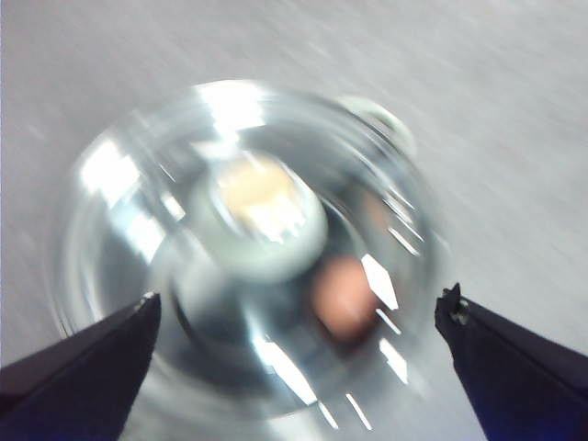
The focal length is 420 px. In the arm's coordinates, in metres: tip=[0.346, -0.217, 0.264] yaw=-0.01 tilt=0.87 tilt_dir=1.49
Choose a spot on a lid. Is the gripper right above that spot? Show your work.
Lid: pixel (248, 201)
Where the gripper would land: (277, 398)
Gap right in the picture ~ -0.023 m
Gap up in the picture ~ 0.071 m
Picture right, in the arm's axes = (cos(yaw), sin(yaw)) = (cos(-0.01), sin(-0.01)) = (1.000, -0.010)
Picture up, in the arm's axes = (-sin(yaw), cos(yaw)) = (0.010, 1.000)
Move = gap right * picture right + gap up * picture up = -0.023 * (1.000, -0.010) + 0.071 * (0.010, 1.000) = (-0.022, 0.071) m
Target = tip + move = (0.346, -0.217) + (-0.022, 0.071) = (0.324, -0.146) m
Distance to move = sqrt((-0.022)**2 + 0.071**2) = 0.074 m
Lined up (within 0.02 m)? 0.074 >= 0.02, so no
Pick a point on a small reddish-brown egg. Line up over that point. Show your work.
Small reddish-brown egg: pixel (344, 299)
Where the gripper would land: (277, 398)
Gap right in the picture ~ 0.048 m
Gap up in the picture ~ 0.063 m
Picture right, in the arm's axes = (cos(yaw), sin(yaw)) = (cos(-0.01), sin(-0.01)) = (1.000, -0.010)
Picture up, in the arm's axes = (-sin(yaw), cos(yaw)) = (0.010, 1.000)
Move = gap right * picture right + gap up * picture up = 0.048 * (1.000, -0.010) + 0.063 * (0.010, 1.000) = (0.049, 0.063) m
Target = tip + move = (0.346, -0.217) + (0.049, 0.063) = (0.395, -0.154) m
Distance to move = sqrt(0.049**2 + 0.063**2) = 0.080 m
Lined up to begin with (within 0.02 m)? 0.080 >= 0.02, so no
